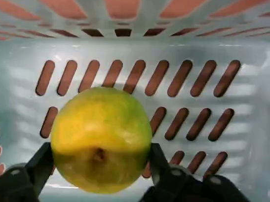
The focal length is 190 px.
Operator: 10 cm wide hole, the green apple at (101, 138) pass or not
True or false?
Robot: True
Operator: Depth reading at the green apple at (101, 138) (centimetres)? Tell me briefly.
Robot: About 12.0 cm.
